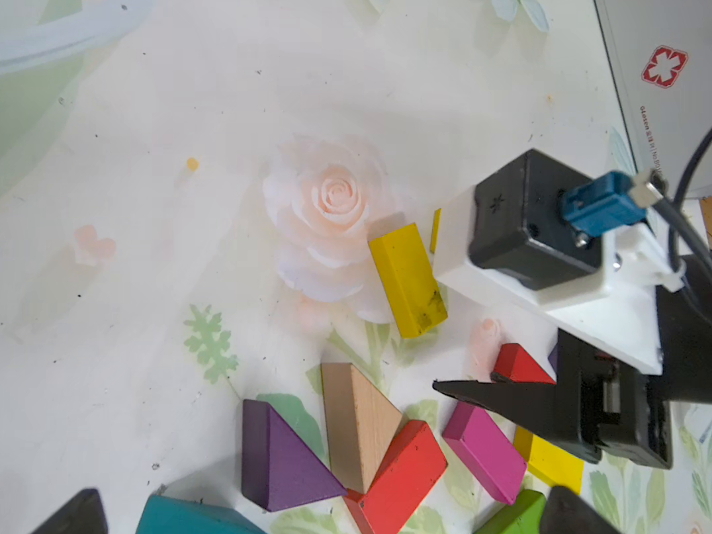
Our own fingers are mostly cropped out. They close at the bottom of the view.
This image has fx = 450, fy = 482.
<question>With 5.8 cm more along my pointing direction, would I still be short of the tan triangle seen at column 362, row 418?
a. No b. Yes</question>
<answer>b.</answer>
<question>What's the horizontal offset of the purple triangle seen at column 287, row 479 from the tool tip in this view? Use centimeters.</question>
<answer>Left 1.8 cm</answer>
<question>So if I just push forward from here, do I pass within 3 cm of the tan triangle seen at column 362, row 418?
a. Yes b. No</question>
<answer>b.</answer>
